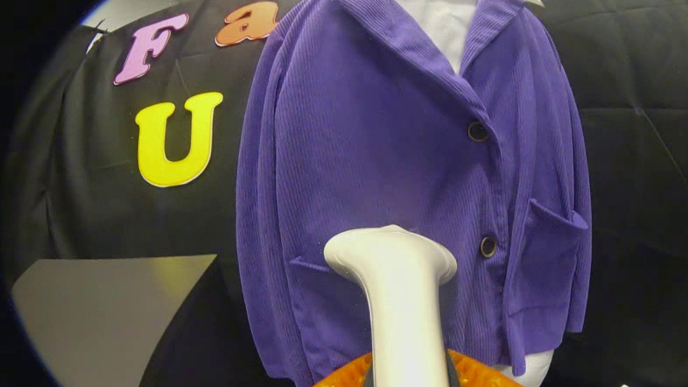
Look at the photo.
> how much behind the point at (x=410, y=349) is the garment steamer at (x=397, y=271)
approx. 4.5 centimetres
> What's the camera's distance to the purple corduroy jacket at (x=389, y=167)?
approx. 25.8 centimetres
> Which is more close to camera, the point at (x=171, y=270) or the point at (x=508, y=51)?
the point at (x=508, y=51)
> How far would I have to move to get from the point at (x=351, y=190) to the garment steamer at (x=397, y=271) in a straight line?
approx. 12.5 centimetres
> Which is closer: the point at (x=424, y=189), the point at (x=216, y=196)?
the point at (x=424, y=189)
> Find the depth of the point at (x=340, y=296).
approx. 25.4 centimetres
> Report the point-to-point distance between the purple corduroy jacket at (x=389, y=167) and the point at (x=340, y=296).
approx. 14.4 centimetres
